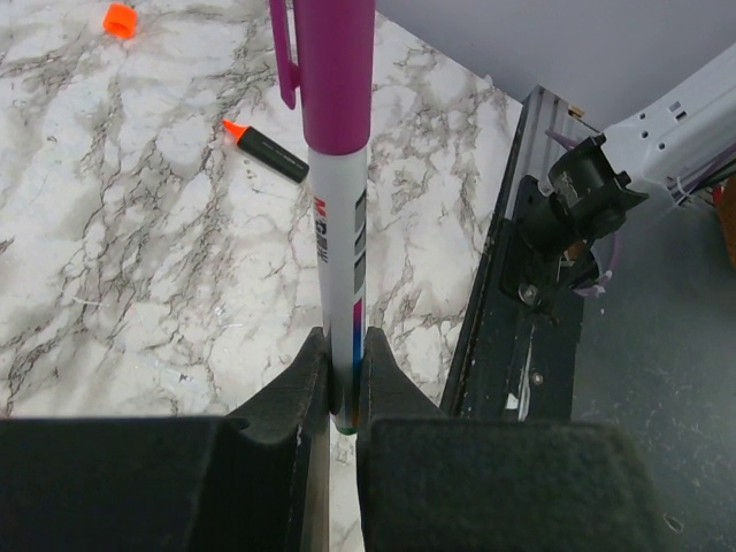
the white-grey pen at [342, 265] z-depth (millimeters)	91
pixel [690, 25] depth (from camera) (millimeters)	605
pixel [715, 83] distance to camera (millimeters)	361
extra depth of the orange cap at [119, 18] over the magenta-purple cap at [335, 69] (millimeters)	398
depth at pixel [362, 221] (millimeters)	86
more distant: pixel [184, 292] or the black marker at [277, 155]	black marker at [277, 155]
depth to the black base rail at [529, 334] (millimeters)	494
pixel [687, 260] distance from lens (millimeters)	669
